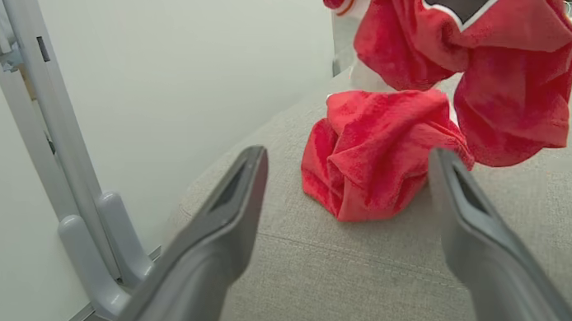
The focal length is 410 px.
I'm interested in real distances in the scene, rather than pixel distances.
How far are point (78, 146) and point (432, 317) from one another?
0.54 m

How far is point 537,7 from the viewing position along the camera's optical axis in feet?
0.54

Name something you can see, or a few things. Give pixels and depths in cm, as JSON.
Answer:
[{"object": "shorts", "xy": [372, 165], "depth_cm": 31.8}]

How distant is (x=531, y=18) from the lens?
0.547 feet

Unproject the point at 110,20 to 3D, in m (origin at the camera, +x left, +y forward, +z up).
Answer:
(0.264, 0.634, 0.214)

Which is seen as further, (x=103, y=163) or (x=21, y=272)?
(x=103, y=163)

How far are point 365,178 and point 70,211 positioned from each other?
1.629 ft

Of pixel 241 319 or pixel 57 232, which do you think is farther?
pixel 57 232

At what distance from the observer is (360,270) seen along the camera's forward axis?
335 mm

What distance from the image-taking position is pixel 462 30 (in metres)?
0.17

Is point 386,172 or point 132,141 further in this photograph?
point 132,141

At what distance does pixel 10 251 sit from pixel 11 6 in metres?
0.31

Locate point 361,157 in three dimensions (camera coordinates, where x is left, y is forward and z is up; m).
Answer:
(-0.061, 0.320, 0.002)

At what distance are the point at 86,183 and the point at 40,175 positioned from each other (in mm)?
68

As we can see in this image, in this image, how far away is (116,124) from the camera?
2.217 ft

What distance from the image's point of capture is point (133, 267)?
27.46 inches

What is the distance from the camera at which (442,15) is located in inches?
6.85

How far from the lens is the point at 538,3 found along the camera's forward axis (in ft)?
0.54
